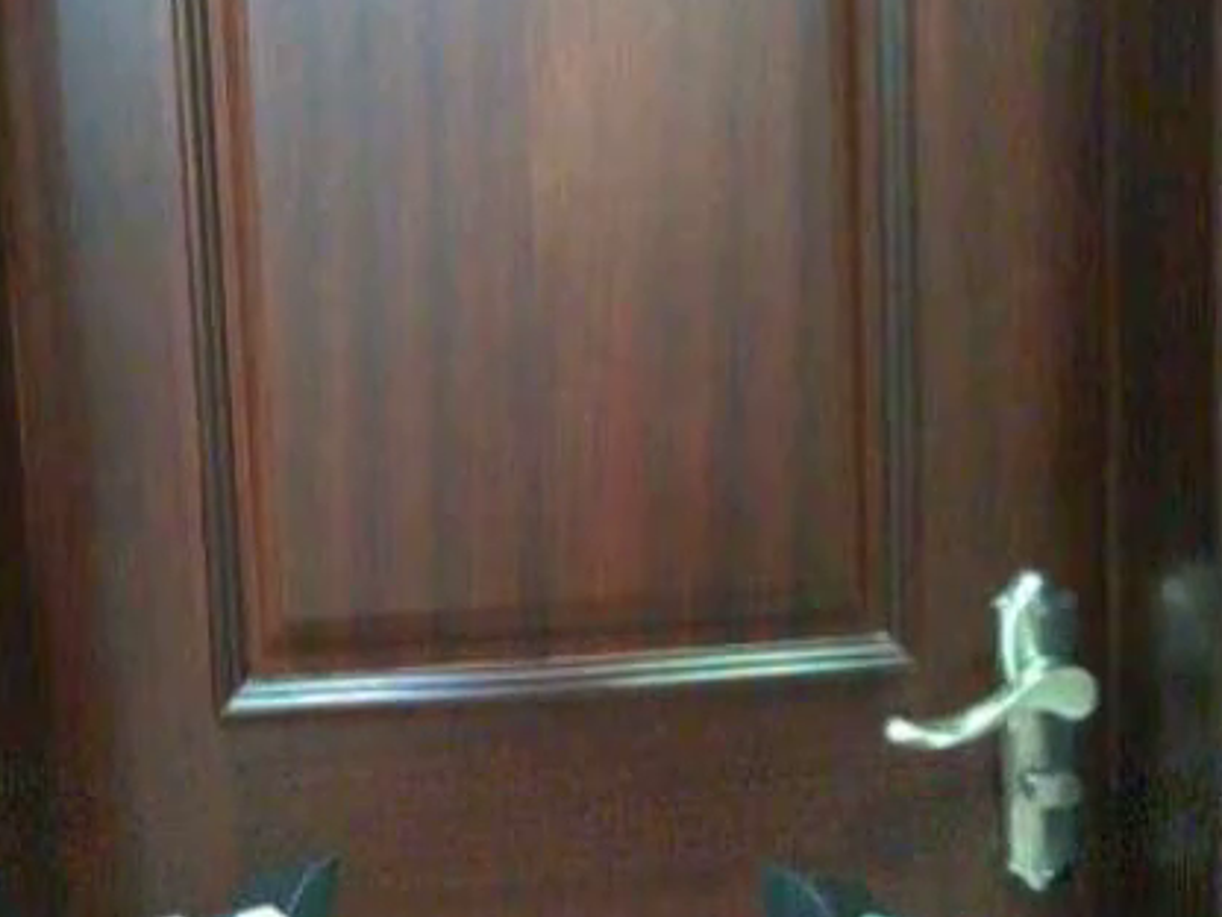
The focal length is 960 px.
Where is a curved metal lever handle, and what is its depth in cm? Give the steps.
Location: (1061, 692)
Edge pixels: (884, 729), (1096, 684)
Size in pixels = √((1096 - 884)² + (729 - 684)²) = 217 px
Physical size ≈ 11.8 cm
Depth = focal length × physical size / size in pixels = 960 × 11.8 / 217 = 52.2 cm
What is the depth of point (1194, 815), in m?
0.511
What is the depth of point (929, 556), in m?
0.586
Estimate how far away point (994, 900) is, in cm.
59.0
